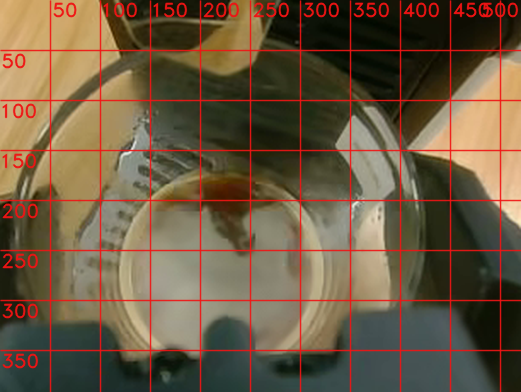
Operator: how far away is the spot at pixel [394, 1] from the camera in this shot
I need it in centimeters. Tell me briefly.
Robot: Looks like 9.3 cm.
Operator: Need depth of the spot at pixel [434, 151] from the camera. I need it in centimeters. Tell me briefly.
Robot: 21.6 cm or so.
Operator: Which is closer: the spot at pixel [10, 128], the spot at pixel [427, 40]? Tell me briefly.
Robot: Closer: the spot at pixel [427, 40]
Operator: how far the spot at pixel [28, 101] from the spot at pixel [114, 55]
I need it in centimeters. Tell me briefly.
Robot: Estimated: 4.3 cm.
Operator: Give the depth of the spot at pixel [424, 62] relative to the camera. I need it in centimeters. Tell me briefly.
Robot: Approximately 10.5 cm.
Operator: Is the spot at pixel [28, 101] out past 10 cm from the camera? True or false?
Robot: True.
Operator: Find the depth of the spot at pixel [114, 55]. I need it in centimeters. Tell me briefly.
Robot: Around 22.1 cm.
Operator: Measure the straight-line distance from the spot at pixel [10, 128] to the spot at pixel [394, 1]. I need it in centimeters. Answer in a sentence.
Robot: I'd say 17.2 cm.
